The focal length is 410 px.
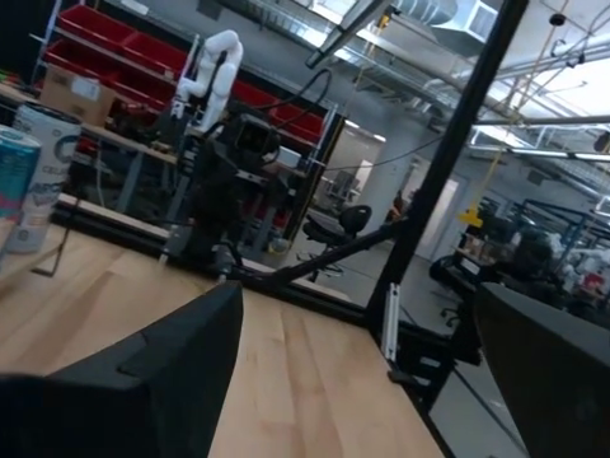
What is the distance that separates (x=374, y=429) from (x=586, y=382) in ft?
1.575

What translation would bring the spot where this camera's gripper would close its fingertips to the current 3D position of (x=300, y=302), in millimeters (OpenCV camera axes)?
(-24, 121, 689)

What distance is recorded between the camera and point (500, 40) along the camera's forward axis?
0.721m

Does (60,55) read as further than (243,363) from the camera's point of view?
Yes

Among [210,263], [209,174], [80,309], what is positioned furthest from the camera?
[210,263]

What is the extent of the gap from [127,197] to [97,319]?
290.6 centimetres

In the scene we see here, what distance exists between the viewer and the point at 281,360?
1.853ft

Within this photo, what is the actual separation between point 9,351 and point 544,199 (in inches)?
212.77

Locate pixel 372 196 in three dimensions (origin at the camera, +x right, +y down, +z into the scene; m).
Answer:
(0.837, -0.394, 5.000)

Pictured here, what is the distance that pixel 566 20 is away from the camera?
3.348 meters

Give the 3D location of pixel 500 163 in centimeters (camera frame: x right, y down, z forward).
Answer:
(233.6, -78.3, 478.0)

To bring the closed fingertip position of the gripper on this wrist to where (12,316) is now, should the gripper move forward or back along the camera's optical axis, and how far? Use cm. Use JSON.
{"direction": "forward", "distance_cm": 32.2}

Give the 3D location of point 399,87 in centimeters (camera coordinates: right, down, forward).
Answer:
(114.0, -169.9, 488.2)

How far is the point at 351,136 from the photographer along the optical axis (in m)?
4.959

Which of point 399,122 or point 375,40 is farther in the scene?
point 399,122

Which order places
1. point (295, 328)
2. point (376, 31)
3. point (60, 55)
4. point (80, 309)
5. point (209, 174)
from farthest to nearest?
1. point (376, 31)
2. point (60, 55)
3. point (295, 328)
4. point (209, 174)
5. point (80, 309)

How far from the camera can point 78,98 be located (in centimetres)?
266.4

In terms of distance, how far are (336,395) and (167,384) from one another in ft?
1.685

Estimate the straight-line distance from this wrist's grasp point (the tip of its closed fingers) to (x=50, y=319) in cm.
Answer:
45.2

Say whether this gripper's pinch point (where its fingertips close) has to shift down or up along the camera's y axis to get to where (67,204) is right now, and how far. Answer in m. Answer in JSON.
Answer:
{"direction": "up", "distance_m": 0.064}

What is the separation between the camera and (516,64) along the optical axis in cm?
385.8

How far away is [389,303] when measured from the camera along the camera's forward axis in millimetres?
792

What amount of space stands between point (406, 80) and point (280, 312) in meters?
4.653

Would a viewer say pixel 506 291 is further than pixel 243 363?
No

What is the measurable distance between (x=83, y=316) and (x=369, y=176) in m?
4.684

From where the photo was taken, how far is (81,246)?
65.6cm

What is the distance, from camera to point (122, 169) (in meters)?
3.246
